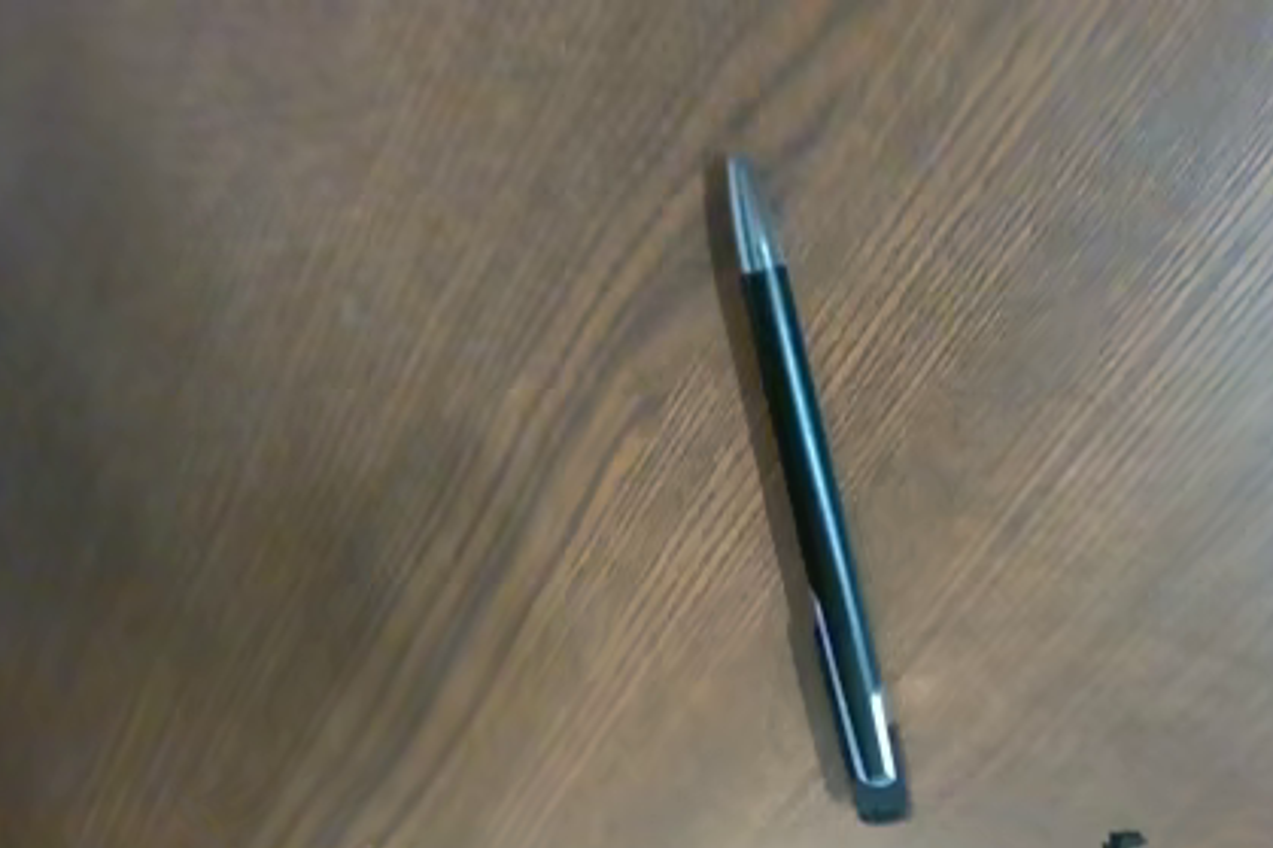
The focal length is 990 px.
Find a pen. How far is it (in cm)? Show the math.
Position in the image: (852, 670)
Opposite edges: (734, 158), (885, 819)
Size in the image = sqrt((885 - 734)**2 + (819 - 158)**2) = 678 px
True size ~ 14.2 cm
Distance = focal length * true size / size in the image = 990 * 14.2 / 678 = 20.7 cm
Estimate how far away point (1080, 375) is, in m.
0.187
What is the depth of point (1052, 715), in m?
0.211
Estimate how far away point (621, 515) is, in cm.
20.6
